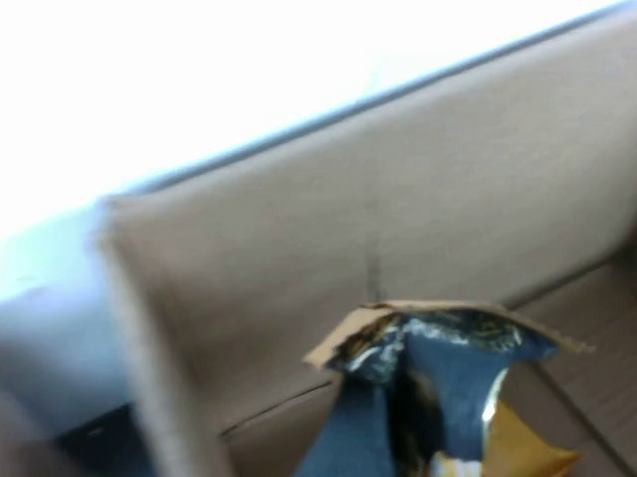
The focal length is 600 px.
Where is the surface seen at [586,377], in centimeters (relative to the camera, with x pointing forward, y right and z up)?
(33.9, 15.2, -7.3)

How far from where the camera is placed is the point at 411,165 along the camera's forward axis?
0.228 m

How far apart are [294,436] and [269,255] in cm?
13.3

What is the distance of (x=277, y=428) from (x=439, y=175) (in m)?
0.166

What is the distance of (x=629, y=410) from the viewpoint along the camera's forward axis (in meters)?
0.327

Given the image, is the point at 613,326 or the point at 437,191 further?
the point at 613,326

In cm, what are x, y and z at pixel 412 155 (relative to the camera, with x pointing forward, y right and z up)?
(22.4, 3.6, 3.4)

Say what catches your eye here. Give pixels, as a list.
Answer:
- dark snack packet [438,397]

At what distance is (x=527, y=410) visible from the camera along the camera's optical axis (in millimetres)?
329

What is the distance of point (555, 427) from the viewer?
323 mm

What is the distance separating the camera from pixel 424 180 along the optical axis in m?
0.237

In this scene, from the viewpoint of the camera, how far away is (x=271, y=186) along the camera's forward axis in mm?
204

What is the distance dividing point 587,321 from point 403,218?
0.572 feet

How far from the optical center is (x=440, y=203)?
254 millimetres

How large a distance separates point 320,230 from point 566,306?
20.4cm

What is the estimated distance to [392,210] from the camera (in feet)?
0.796
